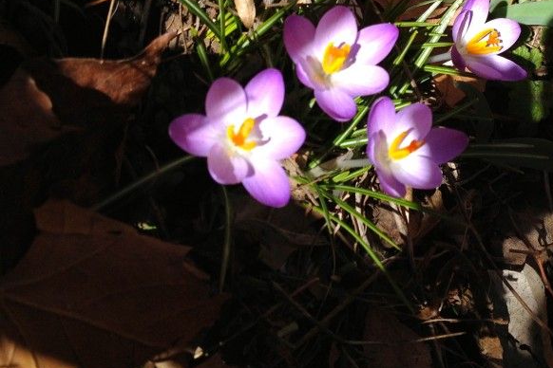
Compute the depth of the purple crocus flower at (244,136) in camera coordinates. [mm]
~335 millimetres
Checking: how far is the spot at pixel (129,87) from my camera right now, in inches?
~14.0 inches
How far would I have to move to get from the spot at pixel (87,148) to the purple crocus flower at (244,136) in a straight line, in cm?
~6.2 centimetres
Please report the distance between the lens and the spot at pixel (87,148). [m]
~0.355 metres
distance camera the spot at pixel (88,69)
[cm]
~34.4 centimetres
